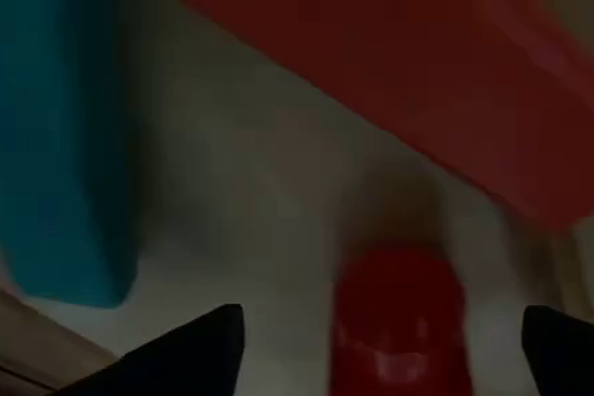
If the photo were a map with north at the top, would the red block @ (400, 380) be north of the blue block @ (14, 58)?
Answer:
no
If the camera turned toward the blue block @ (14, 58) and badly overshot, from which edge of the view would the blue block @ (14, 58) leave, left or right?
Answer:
right
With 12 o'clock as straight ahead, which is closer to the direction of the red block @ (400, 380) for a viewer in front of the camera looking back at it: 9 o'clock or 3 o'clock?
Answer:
9 o'clock
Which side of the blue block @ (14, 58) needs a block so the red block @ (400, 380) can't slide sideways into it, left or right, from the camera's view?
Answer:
right
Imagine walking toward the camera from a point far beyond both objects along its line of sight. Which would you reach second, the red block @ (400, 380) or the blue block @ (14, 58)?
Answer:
the blue block
